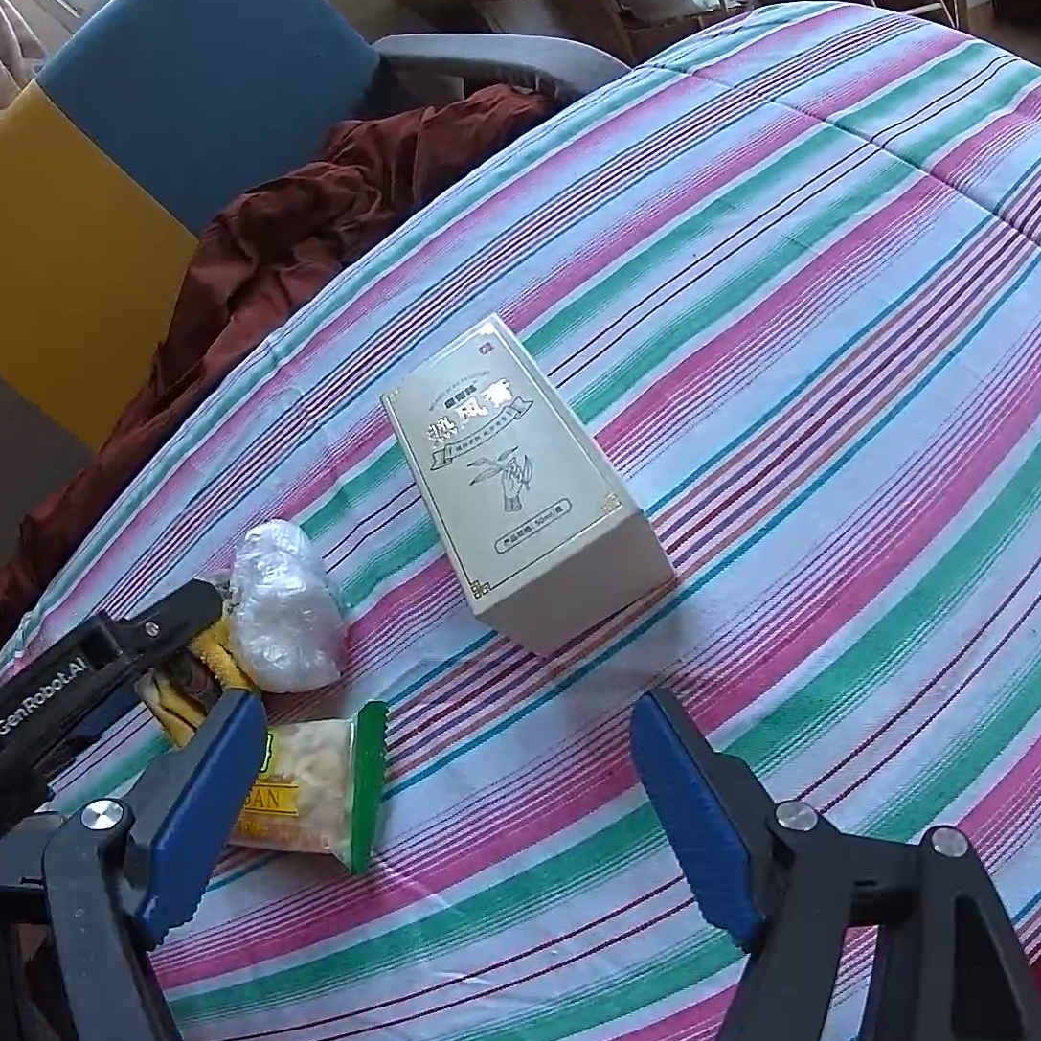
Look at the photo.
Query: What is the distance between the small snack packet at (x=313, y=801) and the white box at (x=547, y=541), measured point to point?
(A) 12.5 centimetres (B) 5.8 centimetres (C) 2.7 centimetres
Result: (A) 12.5 centimetres
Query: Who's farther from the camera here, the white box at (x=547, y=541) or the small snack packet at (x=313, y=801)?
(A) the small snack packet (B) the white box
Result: (A) the small snack packet
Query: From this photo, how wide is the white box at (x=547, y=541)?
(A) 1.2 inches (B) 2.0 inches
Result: (B) 2.0 inches
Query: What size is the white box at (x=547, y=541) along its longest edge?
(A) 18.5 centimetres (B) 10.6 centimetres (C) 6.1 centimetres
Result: (B) 10.6 centimetres
